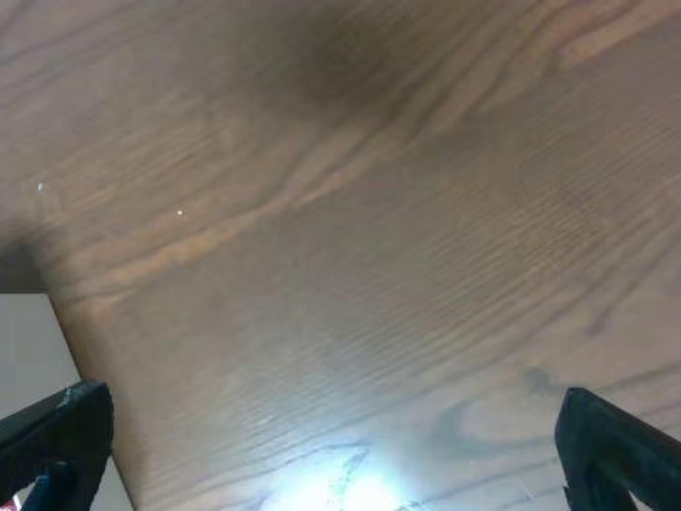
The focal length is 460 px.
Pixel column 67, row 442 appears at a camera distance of 8 centimetres.
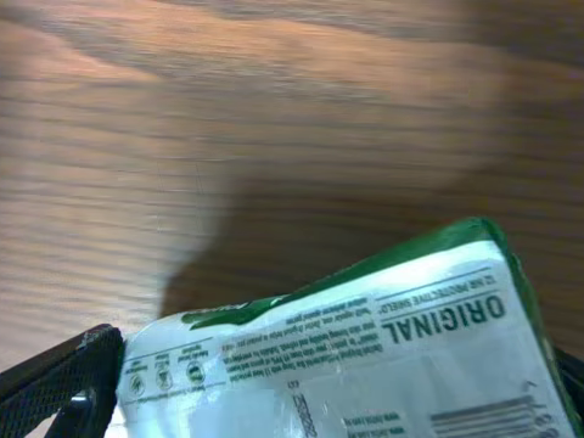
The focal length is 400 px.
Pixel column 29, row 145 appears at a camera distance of 12 centimetres.
